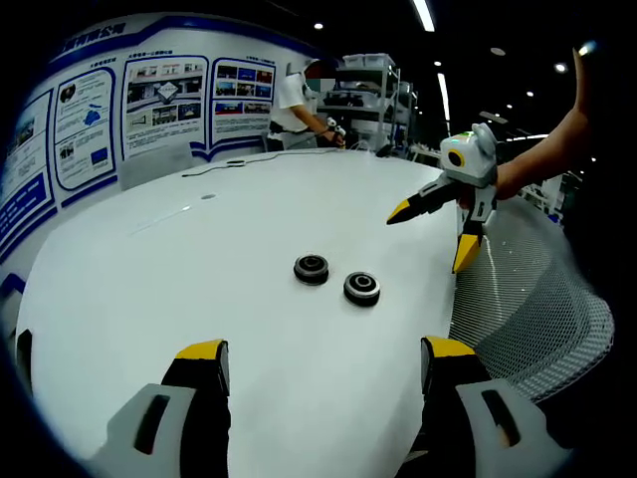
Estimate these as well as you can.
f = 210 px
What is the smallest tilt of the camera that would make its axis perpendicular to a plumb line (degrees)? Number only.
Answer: 30
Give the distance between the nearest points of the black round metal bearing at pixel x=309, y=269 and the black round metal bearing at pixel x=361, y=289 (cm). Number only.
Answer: 2.6
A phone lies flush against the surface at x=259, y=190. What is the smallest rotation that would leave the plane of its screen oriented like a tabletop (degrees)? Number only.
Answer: 0
